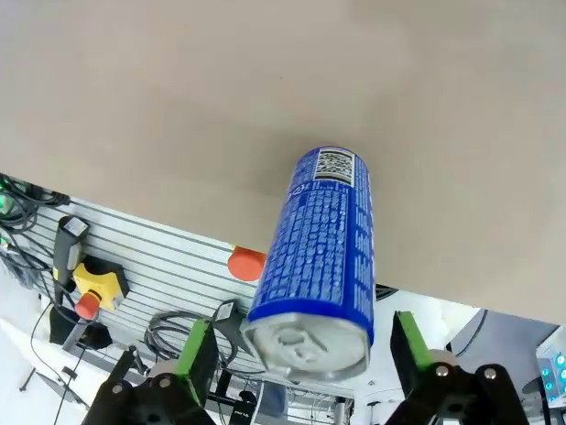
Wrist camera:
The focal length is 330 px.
Q: At what distance from the camera does the point at x=337, y=185 appear in centimetres?
A: 16.1
Q: How far is the point at x=85, y=245 from me, looking through this camera in centimetres?
A: 49.6
Q: Estimate the distance between the camera and the point at x=179, y=115. (Unit: centimetres)
A: 20.5
Q: Depth estimate for the point at x=421, y=368, please. (Unit: centimetres)
A: 9.0
Q: Hey, which is nearer the camera, the point at x=287, y=312 or the point at x=538, y=138?
A: point at x=287, y=312
Q: What depth would a depth sensor at the camera report for the point at x=154, y=303 in centimetres?
A: 54.5
